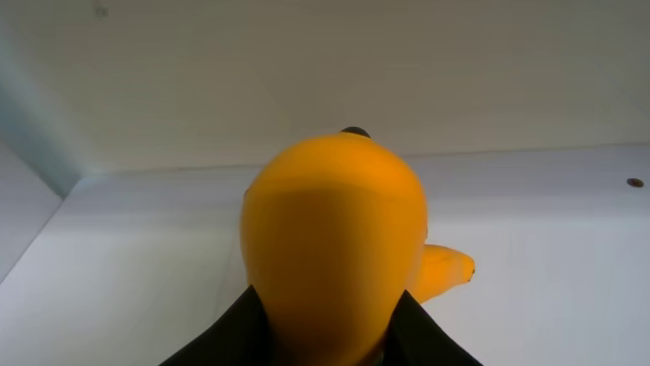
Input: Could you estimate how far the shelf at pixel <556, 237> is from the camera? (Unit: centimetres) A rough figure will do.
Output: approximately 21 cm
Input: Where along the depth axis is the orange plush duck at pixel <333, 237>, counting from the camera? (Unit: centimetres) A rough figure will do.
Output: approximately 8 cm
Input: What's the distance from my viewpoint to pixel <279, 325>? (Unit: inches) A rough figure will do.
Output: approximately 3 in
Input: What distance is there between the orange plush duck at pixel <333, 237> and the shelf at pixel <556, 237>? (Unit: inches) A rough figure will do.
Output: approximately 7 in
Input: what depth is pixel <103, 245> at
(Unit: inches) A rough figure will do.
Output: approximately 9 in
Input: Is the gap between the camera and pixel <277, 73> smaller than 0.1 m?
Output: no
